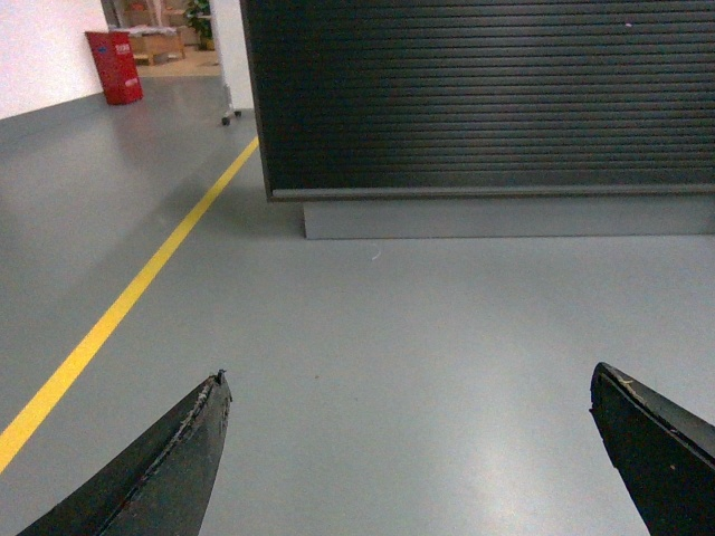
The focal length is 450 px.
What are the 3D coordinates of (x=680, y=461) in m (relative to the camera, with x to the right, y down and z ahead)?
(0.052, 0.031, 0.074)

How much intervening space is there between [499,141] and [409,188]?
0.828ft

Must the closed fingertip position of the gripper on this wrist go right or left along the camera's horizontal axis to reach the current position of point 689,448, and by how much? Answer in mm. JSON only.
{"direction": "right", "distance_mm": 44}

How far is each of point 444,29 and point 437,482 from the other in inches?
35.31

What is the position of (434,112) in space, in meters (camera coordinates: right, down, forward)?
(0.158, -0.395, 1.071)

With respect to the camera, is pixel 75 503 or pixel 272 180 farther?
pixel 272 180

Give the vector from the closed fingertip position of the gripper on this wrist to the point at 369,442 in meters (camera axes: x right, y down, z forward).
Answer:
(-0.007, 0.233, 0.589)

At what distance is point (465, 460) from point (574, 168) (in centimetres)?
82.8

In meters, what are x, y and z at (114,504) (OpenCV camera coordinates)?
(-0.037, 0.033, 0.065)

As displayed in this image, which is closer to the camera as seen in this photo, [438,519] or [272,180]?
[438,519]

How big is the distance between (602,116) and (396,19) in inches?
21.45

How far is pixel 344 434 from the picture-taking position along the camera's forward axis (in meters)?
0.704

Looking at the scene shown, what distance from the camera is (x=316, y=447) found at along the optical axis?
2.250 ft

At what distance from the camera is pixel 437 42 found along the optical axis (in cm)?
98.4

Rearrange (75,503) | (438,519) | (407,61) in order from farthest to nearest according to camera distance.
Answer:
(407,61) → (438,519) → (75,503)

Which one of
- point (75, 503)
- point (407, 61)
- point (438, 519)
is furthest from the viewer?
point (407, 61)

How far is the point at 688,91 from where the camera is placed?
1.036 m

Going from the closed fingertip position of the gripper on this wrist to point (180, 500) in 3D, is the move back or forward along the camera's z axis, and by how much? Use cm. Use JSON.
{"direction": "back", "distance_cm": 2.1}

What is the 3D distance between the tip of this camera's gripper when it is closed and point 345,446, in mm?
636

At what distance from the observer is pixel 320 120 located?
1.076 meters

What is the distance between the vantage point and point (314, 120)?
3.524 ft

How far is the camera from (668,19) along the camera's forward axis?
0.968 meters

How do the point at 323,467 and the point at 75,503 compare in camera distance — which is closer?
the point at 75,503

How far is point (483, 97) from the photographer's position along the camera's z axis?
1.046 meters

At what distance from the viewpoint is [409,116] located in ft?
3.516

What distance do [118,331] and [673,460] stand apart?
98.9 cm

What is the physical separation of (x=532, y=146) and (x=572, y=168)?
0.121 metres
